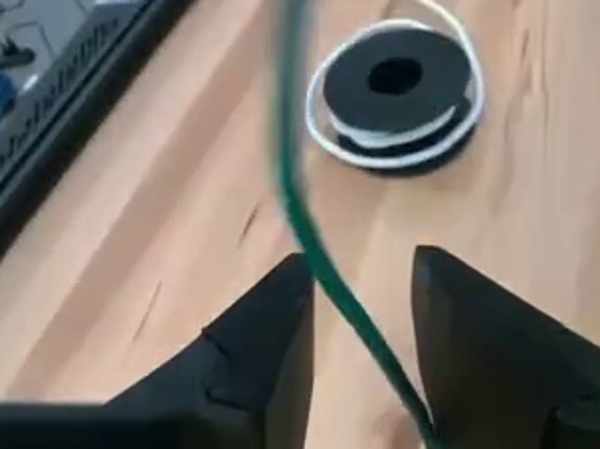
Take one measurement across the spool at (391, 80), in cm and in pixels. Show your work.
Actual span ≈ 7.7 cm
Endpoints: (333, 53), (478, 121)
Apparent span = √((478 − 333)² + (121 − 53)²) = 160 px
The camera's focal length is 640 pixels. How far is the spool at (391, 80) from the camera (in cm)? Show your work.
Distance from the camera = focal length × actual span / apparent span = 640 × 7.7 / 160 = 30.8 cm
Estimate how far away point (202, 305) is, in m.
0.28
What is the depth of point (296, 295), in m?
0.08
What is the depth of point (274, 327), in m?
0.07
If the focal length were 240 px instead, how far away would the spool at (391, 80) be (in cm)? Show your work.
Distance from the camera = focal length × actual span / apparent span = 240 × 7.7 / 160 = 11.6 cm
